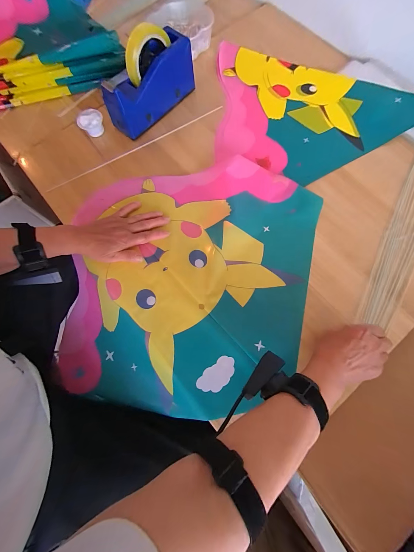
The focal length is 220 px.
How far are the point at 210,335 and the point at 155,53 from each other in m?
0.55

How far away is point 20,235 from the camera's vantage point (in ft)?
1.14

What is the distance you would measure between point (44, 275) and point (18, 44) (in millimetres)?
692

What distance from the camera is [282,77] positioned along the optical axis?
52.7 centimetres

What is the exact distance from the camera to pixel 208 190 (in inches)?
17.50

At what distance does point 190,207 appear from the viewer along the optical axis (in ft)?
1.46

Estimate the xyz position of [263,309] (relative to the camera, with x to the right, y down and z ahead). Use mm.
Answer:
(100, 59, 392)

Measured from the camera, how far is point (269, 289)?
0.40 m

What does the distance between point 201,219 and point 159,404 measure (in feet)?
1.14

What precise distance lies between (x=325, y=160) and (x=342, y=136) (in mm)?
77

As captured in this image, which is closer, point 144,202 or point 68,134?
point 144,202

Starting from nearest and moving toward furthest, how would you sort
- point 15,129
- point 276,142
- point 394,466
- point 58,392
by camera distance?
1. point 394,466
2. point 58,392
3. point 276,142
4. point 15,129

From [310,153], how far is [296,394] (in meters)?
0.47

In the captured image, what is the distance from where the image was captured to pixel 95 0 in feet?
2.21

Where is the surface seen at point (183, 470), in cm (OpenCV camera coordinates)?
(-2.1, 17.8, 20.1)

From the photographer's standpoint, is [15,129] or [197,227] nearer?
[197,227]

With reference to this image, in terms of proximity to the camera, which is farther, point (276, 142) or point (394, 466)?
point (276, 142)

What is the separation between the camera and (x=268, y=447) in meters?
0.21

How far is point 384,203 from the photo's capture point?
43.6cm

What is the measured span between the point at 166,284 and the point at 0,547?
0.31 metres

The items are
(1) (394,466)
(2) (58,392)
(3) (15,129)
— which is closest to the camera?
(1) (394,466)

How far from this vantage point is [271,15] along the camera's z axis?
57.1cm

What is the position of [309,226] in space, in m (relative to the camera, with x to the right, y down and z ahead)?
(0.197, -0.095, 0.428)
